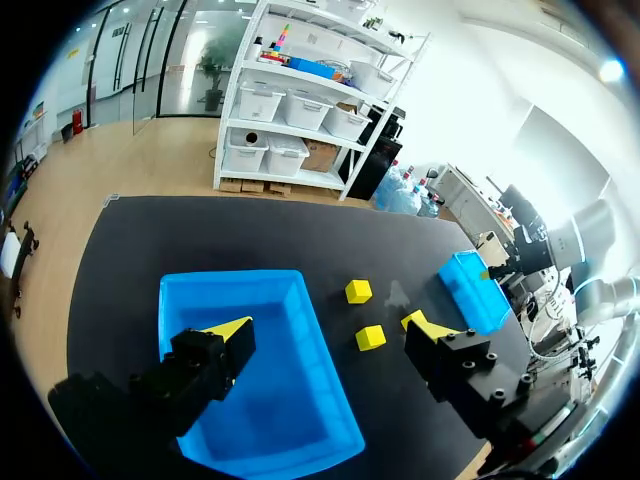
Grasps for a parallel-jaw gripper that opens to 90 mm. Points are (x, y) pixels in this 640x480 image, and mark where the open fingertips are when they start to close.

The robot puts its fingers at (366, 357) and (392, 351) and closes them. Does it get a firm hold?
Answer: No

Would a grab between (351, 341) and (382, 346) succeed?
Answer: Yes

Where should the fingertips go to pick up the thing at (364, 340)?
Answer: [[344, 342], [388, 340]]

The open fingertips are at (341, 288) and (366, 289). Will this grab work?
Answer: Yes

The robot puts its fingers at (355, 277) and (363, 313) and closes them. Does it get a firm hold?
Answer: Yes

